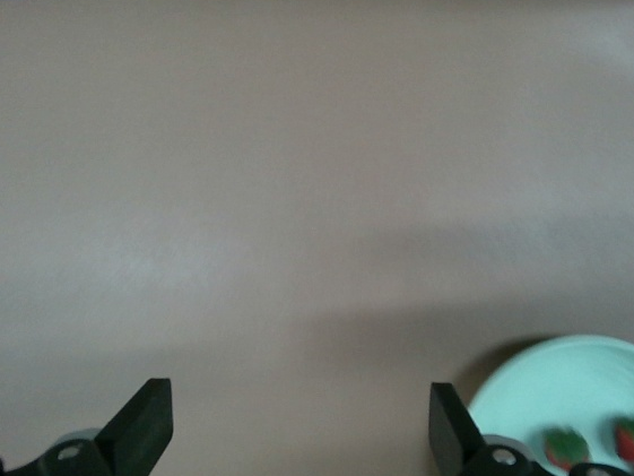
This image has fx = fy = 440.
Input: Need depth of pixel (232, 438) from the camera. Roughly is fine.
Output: ~13 inches.
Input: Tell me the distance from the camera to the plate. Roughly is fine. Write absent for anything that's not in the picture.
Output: ~13 inches.
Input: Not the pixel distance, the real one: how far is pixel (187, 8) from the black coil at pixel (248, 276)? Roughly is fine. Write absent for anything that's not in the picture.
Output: absent
